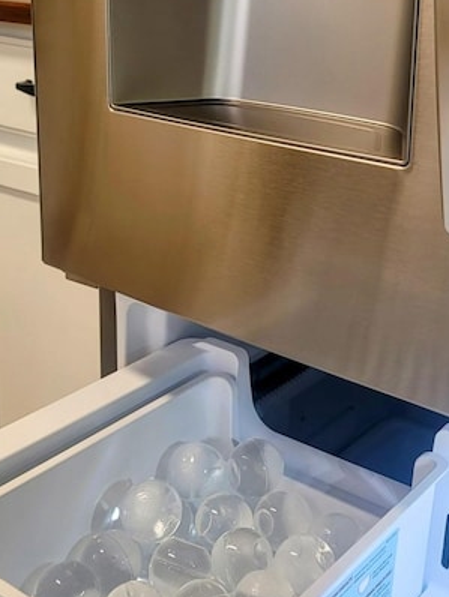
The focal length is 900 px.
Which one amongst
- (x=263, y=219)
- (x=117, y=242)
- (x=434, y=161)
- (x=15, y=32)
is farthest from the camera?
(x=15, y=32)

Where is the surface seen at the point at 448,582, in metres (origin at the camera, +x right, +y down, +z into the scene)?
(0.17, 0.22, 0.74)

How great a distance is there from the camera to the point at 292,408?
2.98 ft

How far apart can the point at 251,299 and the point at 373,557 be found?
19 centimetres

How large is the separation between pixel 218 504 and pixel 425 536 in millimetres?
159

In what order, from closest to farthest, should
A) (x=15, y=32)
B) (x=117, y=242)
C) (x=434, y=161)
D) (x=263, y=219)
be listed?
(x=434, y=161) < (x=263, y=219) < (x=117, y=242) < (x=15, y=32)

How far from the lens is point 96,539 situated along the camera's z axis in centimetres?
70

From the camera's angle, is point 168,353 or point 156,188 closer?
point 156,188

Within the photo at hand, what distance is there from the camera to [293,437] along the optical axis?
3.04 feet

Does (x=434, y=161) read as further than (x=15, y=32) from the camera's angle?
No

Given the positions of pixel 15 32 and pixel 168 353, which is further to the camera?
pixel 15 32

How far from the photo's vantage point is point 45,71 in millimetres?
726

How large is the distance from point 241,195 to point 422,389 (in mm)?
179

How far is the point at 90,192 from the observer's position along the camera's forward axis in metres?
0.73

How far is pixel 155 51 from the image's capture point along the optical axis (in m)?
0.70

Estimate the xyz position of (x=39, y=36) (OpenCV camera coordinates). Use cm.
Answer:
(-15, -21, 72)

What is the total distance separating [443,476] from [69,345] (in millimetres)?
761

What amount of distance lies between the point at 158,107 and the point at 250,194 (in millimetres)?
132

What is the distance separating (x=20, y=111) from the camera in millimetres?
1265

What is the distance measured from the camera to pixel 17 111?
4.17 feet

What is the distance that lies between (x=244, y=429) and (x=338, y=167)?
32cm

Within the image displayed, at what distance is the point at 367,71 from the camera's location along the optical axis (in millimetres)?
652

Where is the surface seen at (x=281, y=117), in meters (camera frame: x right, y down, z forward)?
(0.04, -0.14, 0.69)
